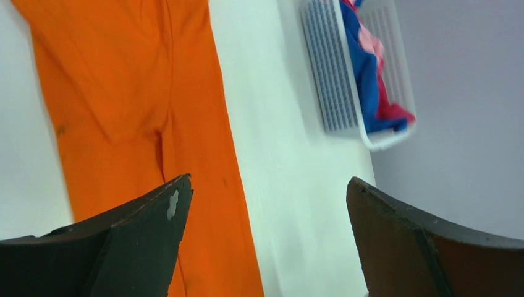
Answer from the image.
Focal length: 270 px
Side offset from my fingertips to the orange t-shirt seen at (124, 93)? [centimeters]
16.5 cm left

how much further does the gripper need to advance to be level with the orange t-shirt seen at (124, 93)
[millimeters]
165 mm

